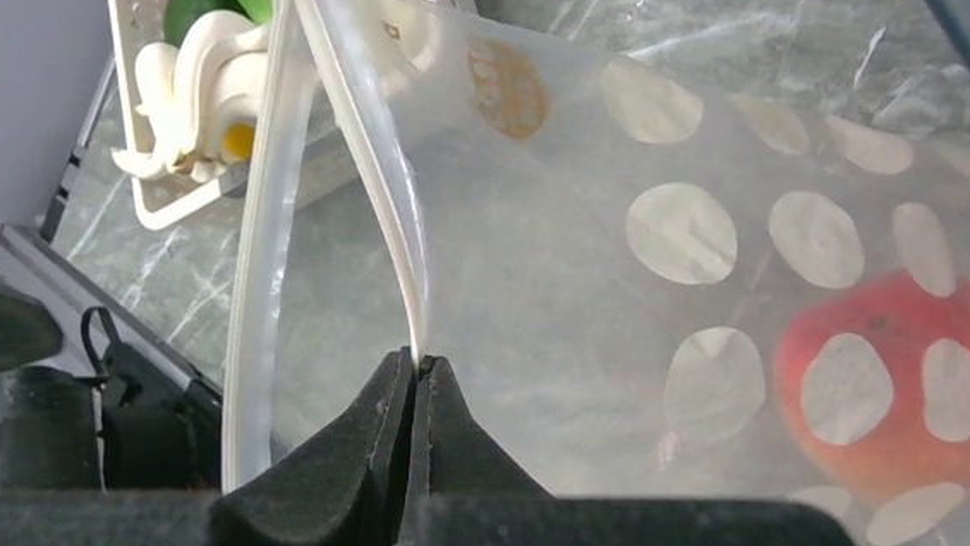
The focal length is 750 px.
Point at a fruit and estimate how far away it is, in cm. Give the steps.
Position in the image: (900, 399)
Edge pixels: (891, 273), (925, 484)
Apparent size = √((925 − 891)² + (484 − 273)²) = 214 px
Actual size ≈ 7.1 cm
Distance = focal length × actual size / apparent size = 750 × 7.1 / 214 = 24.9 cm
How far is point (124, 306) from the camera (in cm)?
54.9
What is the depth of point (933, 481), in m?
0.25
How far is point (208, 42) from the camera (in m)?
0.35
